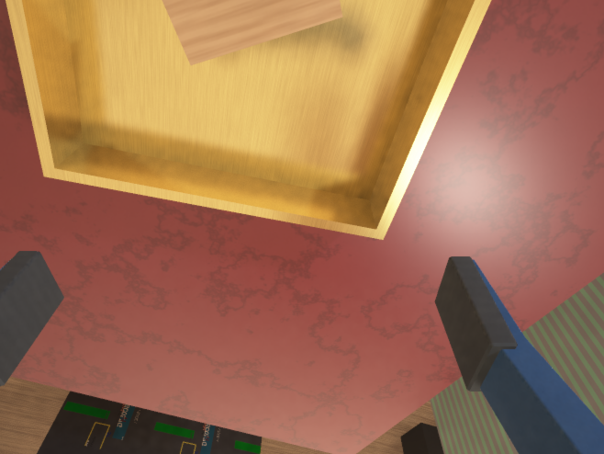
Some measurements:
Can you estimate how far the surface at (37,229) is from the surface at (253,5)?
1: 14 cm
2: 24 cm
2
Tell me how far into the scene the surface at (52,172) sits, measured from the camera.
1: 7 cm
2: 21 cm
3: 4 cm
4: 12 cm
2
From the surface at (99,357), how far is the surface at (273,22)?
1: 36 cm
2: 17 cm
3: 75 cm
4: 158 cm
1
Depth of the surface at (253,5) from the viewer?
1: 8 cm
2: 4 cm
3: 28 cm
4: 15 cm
4
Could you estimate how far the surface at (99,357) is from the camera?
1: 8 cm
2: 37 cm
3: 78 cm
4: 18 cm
2
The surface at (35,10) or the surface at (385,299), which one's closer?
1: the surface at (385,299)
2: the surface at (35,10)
2
